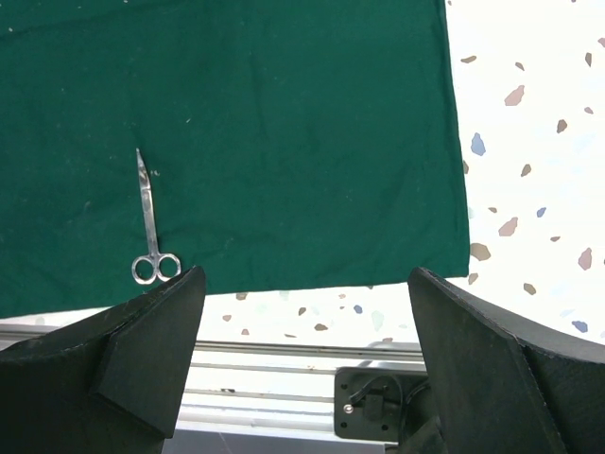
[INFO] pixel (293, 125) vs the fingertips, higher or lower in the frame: Higher.
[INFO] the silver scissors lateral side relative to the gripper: Left.
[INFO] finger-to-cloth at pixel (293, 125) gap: 24 centimetres.
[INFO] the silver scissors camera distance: 38 centimetres.
